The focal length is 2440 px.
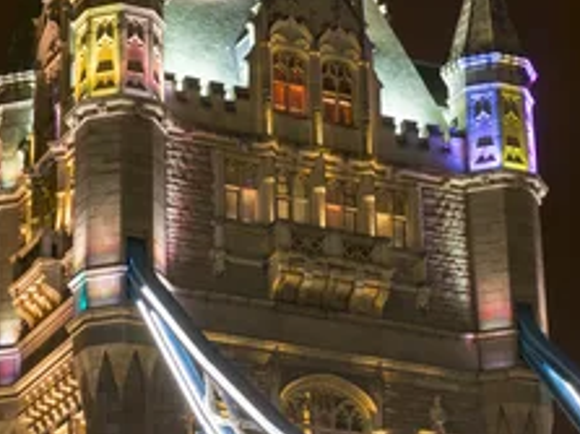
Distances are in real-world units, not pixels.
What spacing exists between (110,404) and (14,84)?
385 inches

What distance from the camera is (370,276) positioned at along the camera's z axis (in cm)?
4276

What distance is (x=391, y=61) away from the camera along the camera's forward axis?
46.5m

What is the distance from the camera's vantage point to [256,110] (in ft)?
143

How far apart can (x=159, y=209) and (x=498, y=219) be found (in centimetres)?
662

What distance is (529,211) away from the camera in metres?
44.8

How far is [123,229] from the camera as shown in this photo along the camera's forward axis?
40.9 meters

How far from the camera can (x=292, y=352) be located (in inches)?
1647

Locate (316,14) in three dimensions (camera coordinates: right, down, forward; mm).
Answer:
(478, -3732, 44934)

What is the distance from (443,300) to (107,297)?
666cm

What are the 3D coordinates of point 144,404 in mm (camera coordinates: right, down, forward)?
(-2391, 3075, 39990)

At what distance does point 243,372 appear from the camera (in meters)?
41.2

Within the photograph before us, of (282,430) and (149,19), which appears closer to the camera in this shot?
(282,430)

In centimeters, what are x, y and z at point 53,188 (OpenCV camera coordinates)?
(-427, -52, 4397)

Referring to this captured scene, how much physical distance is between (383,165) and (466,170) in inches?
71.6

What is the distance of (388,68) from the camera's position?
152ft

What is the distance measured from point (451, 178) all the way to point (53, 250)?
7559 mm

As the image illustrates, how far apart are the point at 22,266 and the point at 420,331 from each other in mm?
7492

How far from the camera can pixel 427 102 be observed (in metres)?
46.3

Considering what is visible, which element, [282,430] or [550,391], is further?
[550,391]
